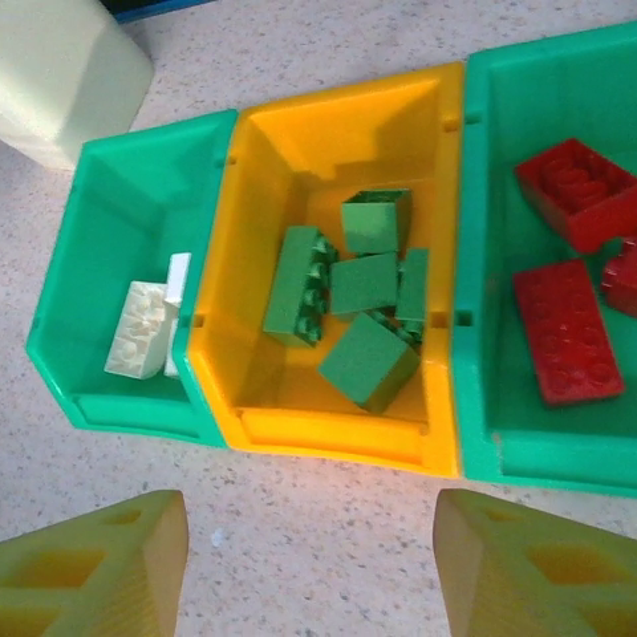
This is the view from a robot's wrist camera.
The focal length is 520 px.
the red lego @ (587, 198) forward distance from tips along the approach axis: 15.0 cm
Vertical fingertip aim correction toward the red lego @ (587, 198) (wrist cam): Up
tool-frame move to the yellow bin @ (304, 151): Left 0.1 cm, up 2.9 cm and forward 24.5 cm
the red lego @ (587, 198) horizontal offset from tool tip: Right 11.8 cm
